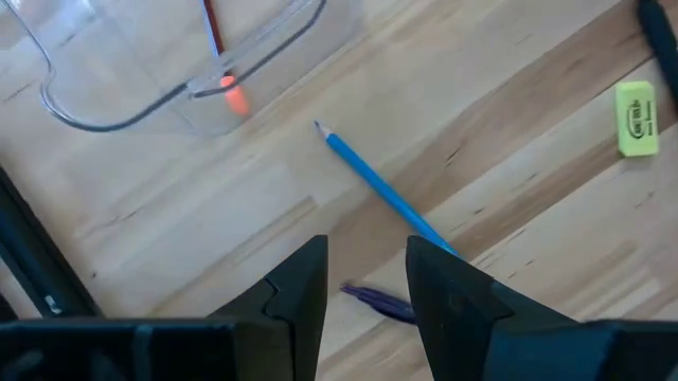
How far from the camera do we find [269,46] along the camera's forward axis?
240 millimetres

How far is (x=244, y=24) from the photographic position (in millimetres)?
241

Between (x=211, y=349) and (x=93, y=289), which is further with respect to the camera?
(x=93, y=289)

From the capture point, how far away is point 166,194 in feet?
0.808

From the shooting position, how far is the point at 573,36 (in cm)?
23.1

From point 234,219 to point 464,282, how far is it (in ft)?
0.654

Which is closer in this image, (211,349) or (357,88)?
(211,349)

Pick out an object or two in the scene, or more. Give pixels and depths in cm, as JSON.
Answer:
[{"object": "blue pencil", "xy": [382, 191], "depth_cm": 23.4}, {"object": "purple pen", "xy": [377, 302], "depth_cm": 23.9}]

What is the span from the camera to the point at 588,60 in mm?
231

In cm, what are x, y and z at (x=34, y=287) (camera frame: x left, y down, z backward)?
(21.3, 6.5, -23.5)

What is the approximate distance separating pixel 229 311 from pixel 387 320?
197mm

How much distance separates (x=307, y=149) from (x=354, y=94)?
0.050 metres

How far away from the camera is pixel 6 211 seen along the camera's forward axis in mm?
240

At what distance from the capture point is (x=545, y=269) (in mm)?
236

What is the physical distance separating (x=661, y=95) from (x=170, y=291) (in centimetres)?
36.8

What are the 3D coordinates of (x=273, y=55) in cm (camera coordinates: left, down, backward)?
(4.8, -9.7, -24.0)

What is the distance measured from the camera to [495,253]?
0.237 meters
